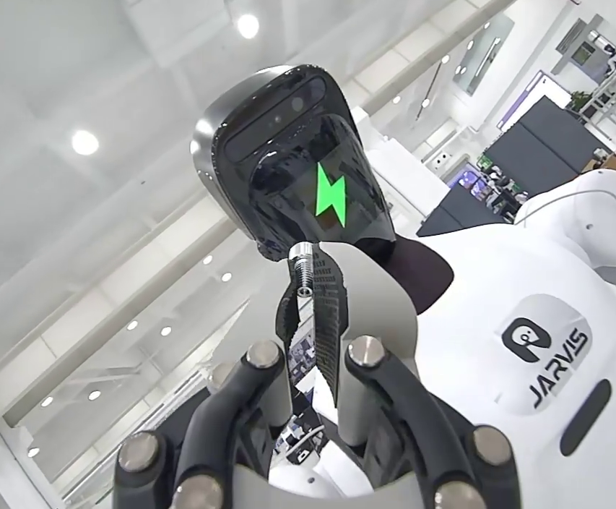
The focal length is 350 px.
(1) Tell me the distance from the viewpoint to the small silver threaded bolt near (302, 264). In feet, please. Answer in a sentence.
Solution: The depth is 0.4 feet.
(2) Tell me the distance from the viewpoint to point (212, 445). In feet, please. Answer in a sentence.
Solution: The depth is 0.2 feet.
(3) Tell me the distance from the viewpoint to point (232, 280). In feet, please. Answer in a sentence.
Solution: The depth is 18.9 feet.
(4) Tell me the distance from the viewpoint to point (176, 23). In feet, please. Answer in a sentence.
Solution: The depth is 9.7 feet.
